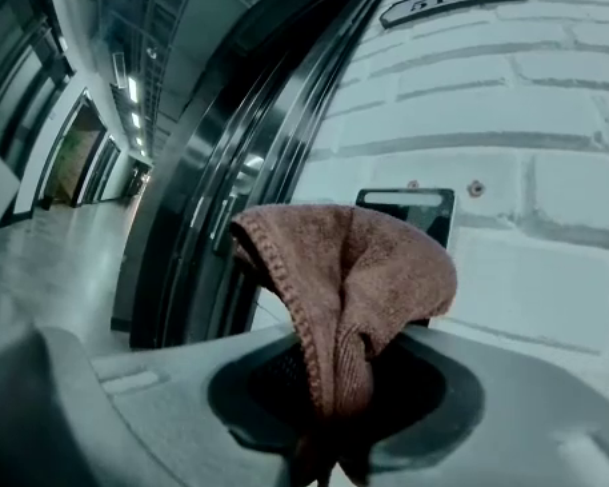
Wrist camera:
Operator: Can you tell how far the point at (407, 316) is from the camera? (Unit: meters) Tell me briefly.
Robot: 0.07 m or so.
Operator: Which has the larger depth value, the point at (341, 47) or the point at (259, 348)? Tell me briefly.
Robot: The more distant is the point at (341, 47).
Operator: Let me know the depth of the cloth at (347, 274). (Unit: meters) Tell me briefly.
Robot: The camera is 0.08 m from the cloth at (347, 274).
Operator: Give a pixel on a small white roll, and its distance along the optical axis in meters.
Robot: I can't see the small white roll here.
